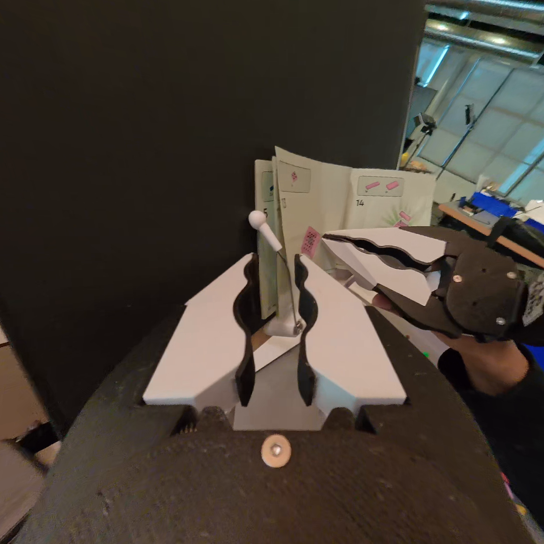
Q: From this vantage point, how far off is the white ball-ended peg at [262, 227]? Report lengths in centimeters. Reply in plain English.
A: From the viewpoint of this photo, the white ball-ended peg at [262, 227] is 14.6 cm away.
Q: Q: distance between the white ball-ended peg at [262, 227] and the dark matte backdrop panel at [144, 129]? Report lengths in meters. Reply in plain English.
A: Straight-line distance, the white ball-ended peg at [262, 227] to the dark matte backdrop panel at [144, 129]: 0.072 m.
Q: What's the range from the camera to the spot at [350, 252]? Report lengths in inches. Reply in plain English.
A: The spot at [350, 252] is at a depth of 8.4 in.
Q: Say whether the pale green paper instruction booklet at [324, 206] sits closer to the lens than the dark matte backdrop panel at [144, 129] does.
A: Nope
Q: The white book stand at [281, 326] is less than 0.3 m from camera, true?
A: Yep
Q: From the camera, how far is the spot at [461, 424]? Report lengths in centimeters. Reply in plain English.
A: In this image, the depth of the spot at [461, 424] is roughly 5.6 cm.
